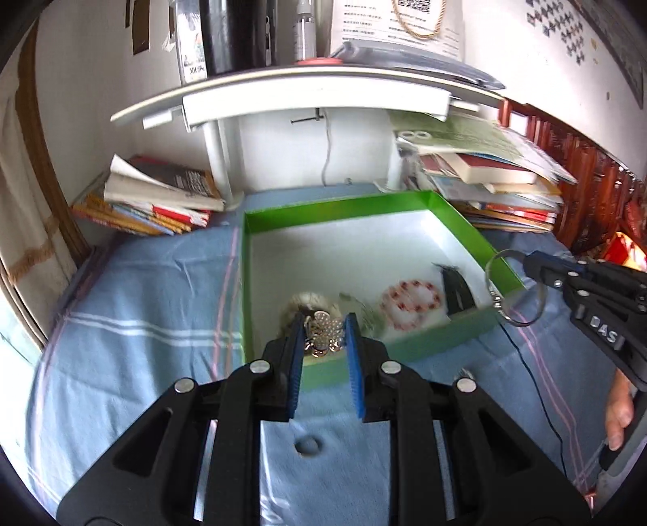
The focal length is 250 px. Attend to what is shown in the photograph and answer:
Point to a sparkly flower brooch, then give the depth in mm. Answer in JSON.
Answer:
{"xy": [323, 338], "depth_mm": 121}

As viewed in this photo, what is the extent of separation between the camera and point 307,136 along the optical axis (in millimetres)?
467

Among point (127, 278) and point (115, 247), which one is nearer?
point (127, 278)

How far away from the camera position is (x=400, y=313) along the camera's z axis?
264 millimetres

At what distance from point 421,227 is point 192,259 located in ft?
1.187

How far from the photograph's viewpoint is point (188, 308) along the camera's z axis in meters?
0.275

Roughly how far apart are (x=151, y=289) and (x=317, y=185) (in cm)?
40.1

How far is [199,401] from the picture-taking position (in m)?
0.063

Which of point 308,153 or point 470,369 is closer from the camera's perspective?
point 470,369

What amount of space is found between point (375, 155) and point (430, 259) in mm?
298

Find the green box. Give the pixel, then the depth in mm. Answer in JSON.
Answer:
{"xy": [364, 206], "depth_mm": 328}

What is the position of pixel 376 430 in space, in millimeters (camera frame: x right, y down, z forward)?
(47, 152, 175)

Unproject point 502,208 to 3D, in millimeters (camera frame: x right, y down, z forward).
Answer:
(289, -79, 321)

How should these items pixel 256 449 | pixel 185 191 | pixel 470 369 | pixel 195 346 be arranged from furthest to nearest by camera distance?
1. pixel 185 191
2. pixel 195 346
3. pixel 470 369
4. pixel 256 449

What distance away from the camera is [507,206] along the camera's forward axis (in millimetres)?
318

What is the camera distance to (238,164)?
1.585ft

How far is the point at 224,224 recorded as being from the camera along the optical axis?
0.403m

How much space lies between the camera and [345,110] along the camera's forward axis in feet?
1.436

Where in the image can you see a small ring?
(309, 445)

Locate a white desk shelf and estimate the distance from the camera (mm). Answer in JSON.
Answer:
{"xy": [316, 96], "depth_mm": 177}

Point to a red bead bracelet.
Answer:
(411, 299)

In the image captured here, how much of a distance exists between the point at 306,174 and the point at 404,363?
43.6 centimetres
